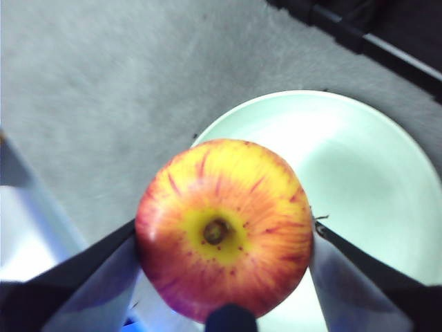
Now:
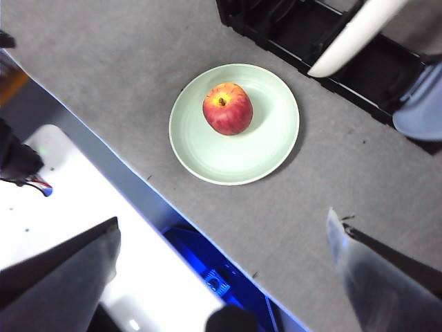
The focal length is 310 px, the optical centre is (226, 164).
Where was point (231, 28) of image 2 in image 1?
[285, 11]
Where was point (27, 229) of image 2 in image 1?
out of view
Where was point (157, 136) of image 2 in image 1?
hidden
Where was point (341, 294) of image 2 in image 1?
out of view
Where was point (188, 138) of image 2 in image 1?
hidden
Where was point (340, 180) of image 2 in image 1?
out of view
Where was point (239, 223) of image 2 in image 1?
out of view
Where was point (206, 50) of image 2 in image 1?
[239, 57]
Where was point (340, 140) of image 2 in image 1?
out of view
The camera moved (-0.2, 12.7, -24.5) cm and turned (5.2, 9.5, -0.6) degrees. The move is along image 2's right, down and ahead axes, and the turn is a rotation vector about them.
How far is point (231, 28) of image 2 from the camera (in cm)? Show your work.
Match in image 1: (285, 11)
Lens distortion: small
Without the rotation = (285, 11) rotated by (-5.2, -9.5, 0.6) degrees = (233, 47)
Parallax in y = 47 - 28 = 19 px
Pixels from centre = 47 - 164 = -117 px
Depth = (focal length × move down - pixels from centre × move ahead) / parallax = (310 × 12.7 - (-117) × (-24.5)) / 19 = (3937 - 2866.5) / 19 = 1070.5 / 19 = 56.3 cm
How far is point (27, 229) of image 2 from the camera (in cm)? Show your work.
Match in image 1: out of view, so can't triangulate
Estimated depth ≈ 49.6 cm
